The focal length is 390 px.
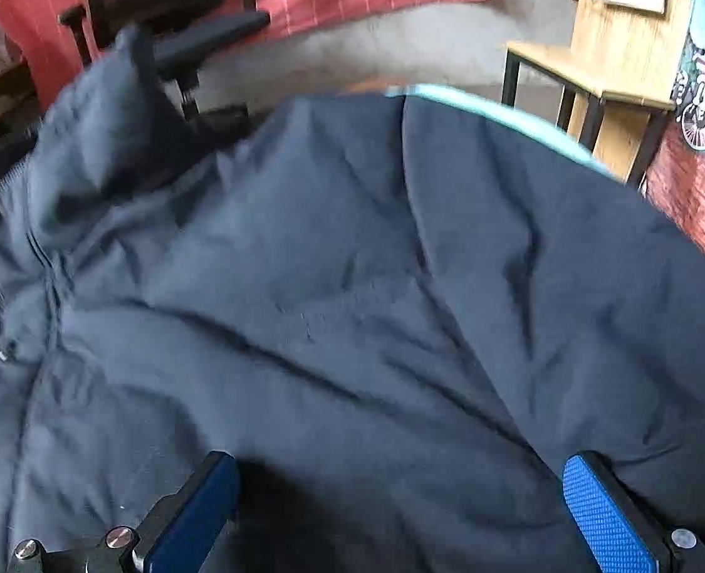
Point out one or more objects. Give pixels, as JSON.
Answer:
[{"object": "big dark coat", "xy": [370, 311]}]

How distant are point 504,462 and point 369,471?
0.042m

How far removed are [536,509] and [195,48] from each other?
1025 millimetres

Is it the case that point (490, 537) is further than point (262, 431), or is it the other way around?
point (262, 431)

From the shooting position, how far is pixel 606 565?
0.059 metres

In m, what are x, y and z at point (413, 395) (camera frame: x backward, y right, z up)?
(-0.119, 0.019, -0.035)

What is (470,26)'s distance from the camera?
1316 mm

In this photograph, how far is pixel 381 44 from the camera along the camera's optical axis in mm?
1345

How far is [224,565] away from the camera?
3.50 inches

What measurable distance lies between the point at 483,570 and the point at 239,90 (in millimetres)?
1628

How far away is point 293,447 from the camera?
4.48 inches

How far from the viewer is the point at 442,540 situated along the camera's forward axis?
9.0 cm

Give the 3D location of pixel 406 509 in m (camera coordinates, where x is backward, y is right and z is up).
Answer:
(-0.098, 0.015, -0.065)

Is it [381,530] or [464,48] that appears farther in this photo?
[464,48]

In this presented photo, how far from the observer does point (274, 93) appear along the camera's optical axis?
1407 millimetres

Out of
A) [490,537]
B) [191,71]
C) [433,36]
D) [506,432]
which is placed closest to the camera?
[490,537]

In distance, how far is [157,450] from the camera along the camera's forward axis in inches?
4.55

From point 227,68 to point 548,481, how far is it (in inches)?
63.27
